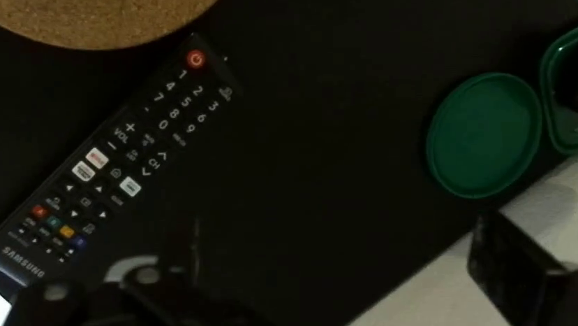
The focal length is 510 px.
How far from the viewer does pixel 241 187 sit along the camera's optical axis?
12.40 inches

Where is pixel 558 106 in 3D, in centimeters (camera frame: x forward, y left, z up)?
(36.9, -18.1, 3.8)

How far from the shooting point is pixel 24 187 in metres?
0.271

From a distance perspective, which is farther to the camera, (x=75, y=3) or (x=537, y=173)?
(x=537, y=173)

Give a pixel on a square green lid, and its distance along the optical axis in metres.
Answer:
(560,80), 0.357 metres

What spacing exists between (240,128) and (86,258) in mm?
119

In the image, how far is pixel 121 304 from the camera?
108 millimetres

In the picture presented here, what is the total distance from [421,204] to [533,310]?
0.766 feet

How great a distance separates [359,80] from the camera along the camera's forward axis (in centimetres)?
32.0

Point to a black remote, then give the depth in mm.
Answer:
(114, 157), 269 mm

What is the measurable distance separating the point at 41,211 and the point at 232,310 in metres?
0.207

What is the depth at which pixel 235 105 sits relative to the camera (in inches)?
11.72

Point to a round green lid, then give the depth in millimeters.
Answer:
(485,136), 362 millimeters

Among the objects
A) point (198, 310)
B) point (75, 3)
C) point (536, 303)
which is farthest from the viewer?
point (75, 3)

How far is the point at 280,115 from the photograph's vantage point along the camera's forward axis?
12.18 inches

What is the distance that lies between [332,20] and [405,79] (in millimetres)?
63

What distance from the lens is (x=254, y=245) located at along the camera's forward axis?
331 millimetres

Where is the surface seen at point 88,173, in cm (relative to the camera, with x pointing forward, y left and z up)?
(26.5, 10.7, -0.5)

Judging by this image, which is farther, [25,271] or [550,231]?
[550,231]

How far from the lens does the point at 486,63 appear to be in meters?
0.347
